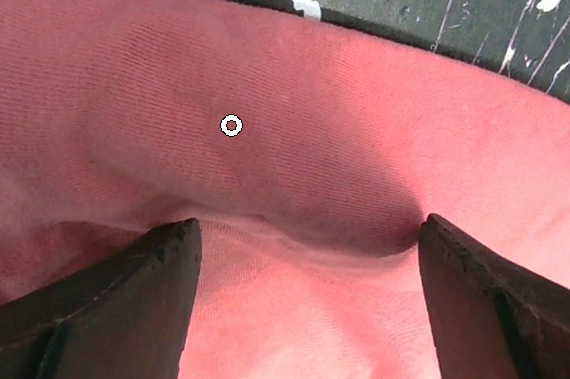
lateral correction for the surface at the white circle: Left
